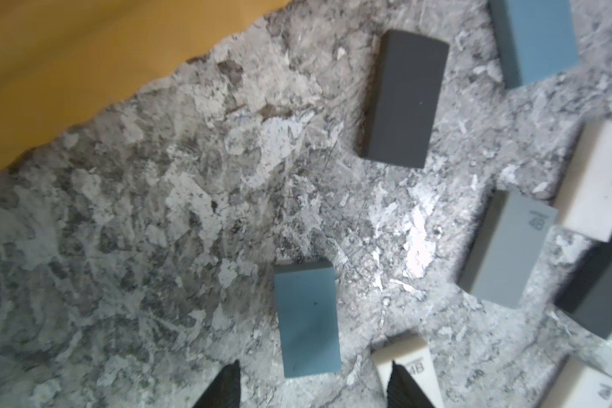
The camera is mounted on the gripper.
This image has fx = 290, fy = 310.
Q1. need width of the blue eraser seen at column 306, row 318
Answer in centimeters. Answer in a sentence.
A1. A grasp on the blue eraser seen at column 306, row 318 requires a jaw opening of about 2.4 cm.

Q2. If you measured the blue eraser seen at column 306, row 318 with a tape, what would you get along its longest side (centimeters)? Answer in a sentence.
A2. The physical length of the blue eraser seen at column 306, row 318 comes to roughly 4.6 cm.

